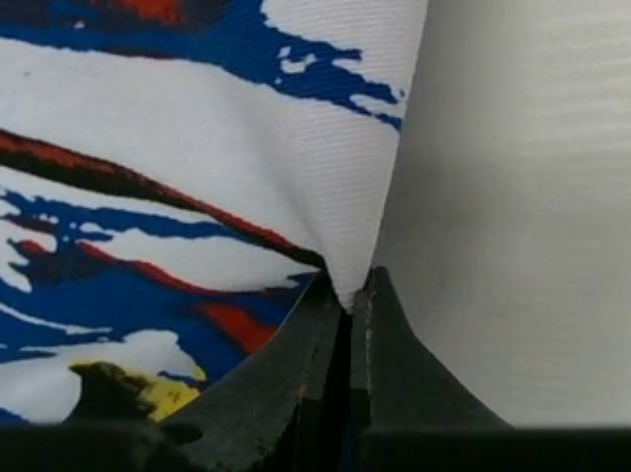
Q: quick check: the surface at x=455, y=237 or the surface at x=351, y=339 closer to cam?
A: surface at x=351, y=339
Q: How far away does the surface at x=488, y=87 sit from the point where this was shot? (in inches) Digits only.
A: 7.4
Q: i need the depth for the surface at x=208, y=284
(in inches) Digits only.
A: 7.3
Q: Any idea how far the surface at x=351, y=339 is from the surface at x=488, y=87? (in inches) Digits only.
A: 4.0
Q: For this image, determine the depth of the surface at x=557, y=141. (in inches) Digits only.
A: 7.3
